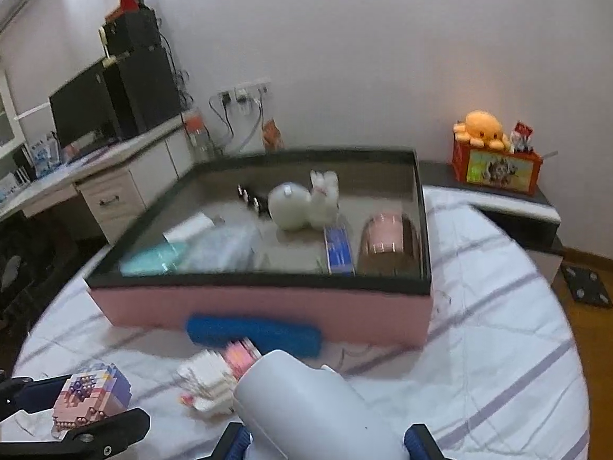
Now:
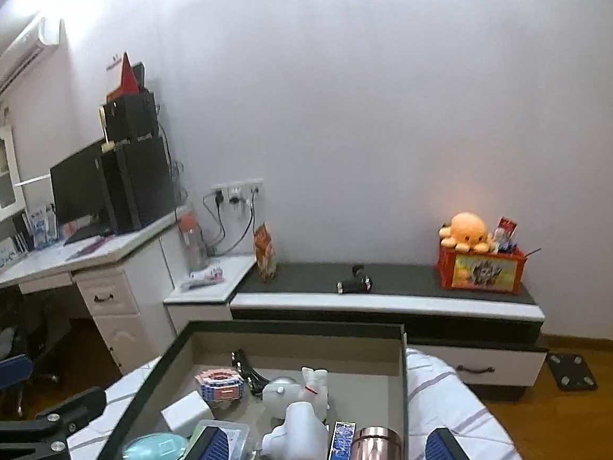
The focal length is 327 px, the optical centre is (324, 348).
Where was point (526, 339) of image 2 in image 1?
[542, 239]
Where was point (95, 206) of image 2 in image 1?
[98, 122]
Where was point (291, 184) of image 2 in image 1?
[300, 81]
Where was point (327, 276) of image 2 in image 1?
hidden
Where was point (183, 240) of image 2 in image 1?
[190, 141]
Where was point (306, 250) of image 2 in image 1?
[316, 145]
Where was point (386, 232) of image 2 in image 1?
[398, 127]
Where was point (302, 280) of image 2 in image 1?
hidden
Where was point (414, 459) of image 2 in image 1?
[433, 263]
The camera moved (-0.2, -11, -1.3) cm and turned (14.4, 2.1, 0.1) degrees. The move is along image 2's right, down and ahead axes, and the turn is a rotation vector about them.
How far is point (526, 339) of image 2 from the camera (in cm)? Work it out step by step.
In image 1: (542, 239)
Lens distortion: too large to triangulate
Depth by eye ≈ 104.9 cm
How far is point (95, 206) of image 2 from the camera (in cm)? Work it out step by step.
In image 1: (98, 122)
Lens distortion: too large to triangulate
Depth by eye ≈ 116.9 cm
